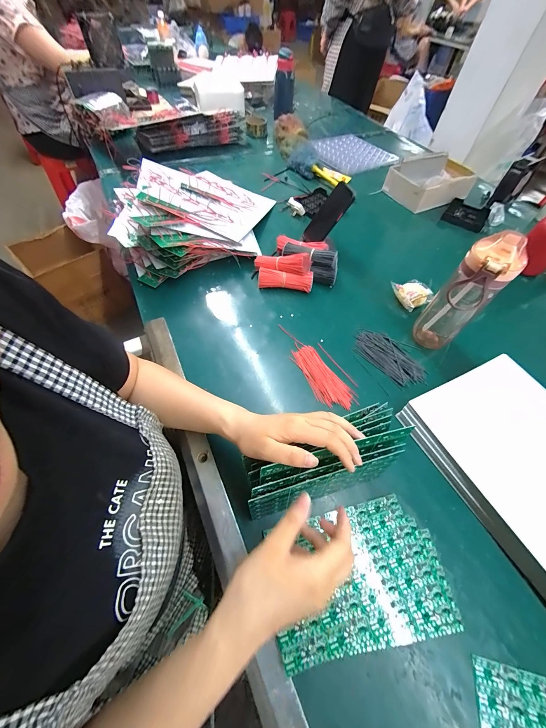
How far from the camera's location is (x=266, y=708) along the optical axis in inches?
10.09

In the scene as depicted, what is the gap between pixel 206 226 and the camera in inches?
22.99

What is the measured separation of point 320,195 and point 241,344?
23.30 inches

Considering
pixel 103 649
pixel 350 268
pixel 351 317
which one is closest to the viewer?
pixel 103 649

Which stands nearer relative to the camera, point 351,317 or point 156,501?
point 156,501

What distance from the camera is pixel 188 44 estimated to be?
163.6cm

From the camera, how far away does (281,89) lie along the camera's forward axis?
3.609ft

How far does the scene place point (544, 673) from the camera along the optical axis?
0.926 ft

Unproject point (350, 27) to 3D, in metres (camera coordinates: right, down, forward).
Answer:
(0.404, -1.761, 1.370)

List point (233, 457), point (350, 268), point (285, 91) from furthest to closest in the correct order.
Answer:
point (285, 91) > point (350, 268) > point (233, 457)

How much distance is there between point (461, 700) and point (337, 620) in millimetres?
142

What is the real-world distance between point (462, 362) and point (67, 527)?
59.6 centimetres

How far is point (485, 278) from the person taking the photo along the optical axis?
1.250ft

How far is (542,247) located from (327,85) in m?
1.838

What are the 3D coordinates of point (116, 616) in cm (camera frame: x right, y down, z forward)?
(-11.9, 19.3, 20.1)

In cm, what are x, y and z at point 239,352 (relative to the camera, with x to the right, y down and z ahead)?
(-6.3, -2.2, 49.8)

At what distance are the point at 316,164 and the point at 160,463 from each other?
99.2 cm

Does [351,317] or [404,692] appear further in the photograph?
[351,317]

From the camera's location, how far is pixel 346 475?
0.316 meters

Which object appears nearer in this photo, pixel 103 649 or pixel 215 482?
pixel 103 649

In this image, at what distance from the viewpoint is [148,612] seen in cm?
22.3

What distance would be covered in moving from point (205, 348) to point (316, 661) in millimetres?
441

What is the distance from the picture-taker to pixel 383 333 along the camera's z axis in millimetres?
534
